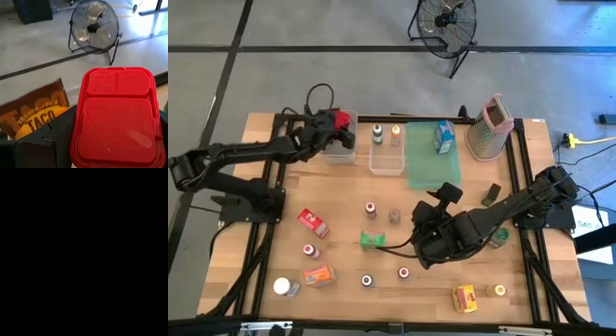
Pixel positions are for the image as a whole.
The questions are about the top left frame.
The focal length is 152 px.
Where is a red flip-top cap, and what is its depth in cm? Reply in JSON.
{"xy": [117, 112], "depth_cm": 8.3}
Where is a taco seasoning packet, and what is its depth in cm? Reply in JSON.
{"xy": [33, 118], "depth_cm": 17.4}
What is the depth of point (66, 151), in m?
0.074
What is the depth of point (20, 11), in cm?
214.2
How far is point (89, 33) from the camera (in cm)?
156.3
